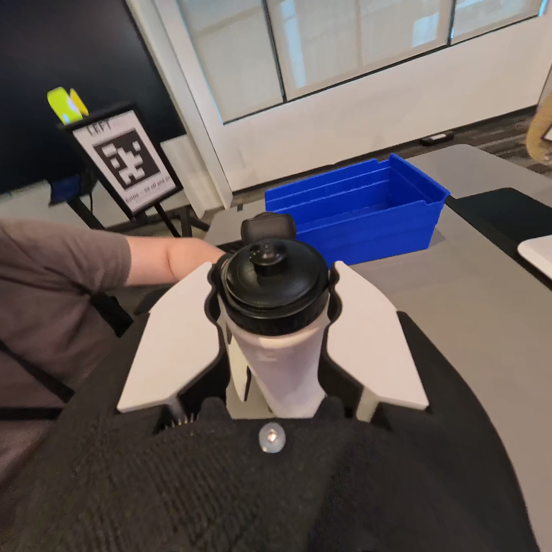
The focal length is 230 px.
the spot at pixel (90, 386) camera depth: 0.064 m
the spot at pixel (420, 222) camera distance: 0.356 m
depth reading for the spot at pixel (184, 65): 2.190 m
greater camera distance (the spot at pixel (468, 364), the spot at pixel (101, 247)): The spot at pixel (101, 247)
less depth (the spot at pixel (399, 318) vs the spot at pixel (269, 102)): The spot at pixel (399, 318)
Euclidean distance the spot at pixel (420, 222) to the spot at pixel (90, 386): 0.416 m
direct distance the spot at pixel (269, 102)–the spot at pixel (468, 364): 2.896 m
